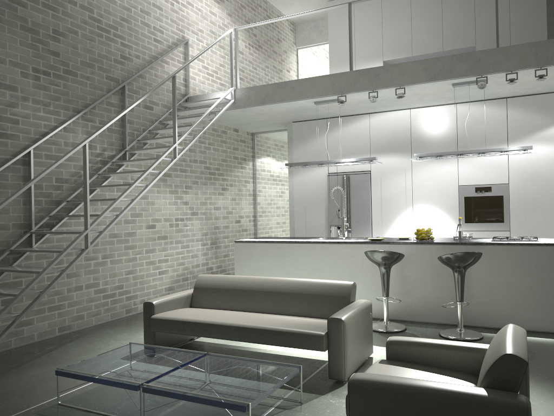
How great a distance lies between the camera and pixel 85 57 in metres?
6.05

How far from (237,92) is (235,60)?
51 centimetres

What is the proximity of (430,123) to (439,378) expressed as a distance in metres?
5.54

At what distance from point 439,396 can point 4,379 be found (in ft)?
12.1

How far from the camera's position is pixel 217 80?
343 inches

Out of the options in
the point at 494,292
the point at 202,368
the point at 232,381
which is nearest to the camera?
the point at 232,381

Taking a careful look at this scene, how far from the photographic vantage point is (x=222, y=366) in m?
3.54

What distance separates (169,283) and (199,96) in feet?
9.88

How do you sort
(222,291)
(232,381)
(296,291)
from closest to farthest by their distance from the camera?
(232,381) < (296,291) < (222,291)

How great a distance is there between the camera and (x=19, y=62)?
5239 millimetres

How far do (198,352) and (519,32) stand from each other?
8430mm

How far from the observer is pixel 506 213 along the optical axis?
7092 mm

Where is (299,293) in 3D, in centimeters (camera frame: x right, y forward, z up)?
(22, 467, -83)

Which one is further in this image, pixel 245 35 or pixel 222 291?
pixel 245 35

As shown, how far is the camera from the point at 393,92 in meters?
6.65

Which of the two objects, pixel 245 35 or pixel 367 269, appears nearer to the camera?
pixel 367 269

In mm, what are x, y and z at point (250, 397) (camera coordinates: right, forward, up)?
(-164, 2942, -1159)

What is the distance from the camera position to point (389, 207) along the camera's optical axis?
7.88 metres

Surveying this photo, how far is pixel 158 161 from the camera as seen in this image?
5.85 m

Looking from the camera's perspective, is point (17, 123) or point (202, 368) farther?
point (17, 123)

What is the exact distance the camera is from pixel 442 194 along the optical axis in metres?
7.51

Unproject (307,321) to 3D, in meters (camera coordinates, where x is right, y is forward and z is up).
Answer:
(0.27, 4.26, -1.01)

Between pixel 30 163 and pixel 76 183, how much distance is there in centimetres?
69
